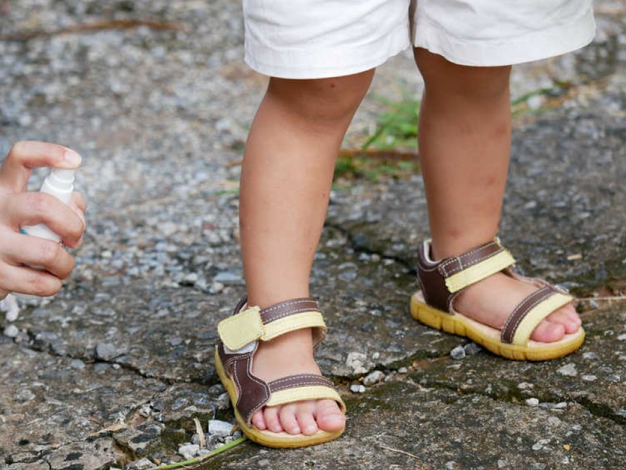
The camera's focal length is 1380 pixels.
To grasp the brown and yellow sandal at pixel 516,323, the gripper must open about 7.5 cm.
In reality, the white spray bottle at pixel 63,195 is 2.5 cm wide.
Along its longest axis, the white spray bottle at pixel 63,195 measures 10.1 cm.
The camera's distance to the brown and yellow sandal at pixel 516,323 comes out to 109.4 cm.
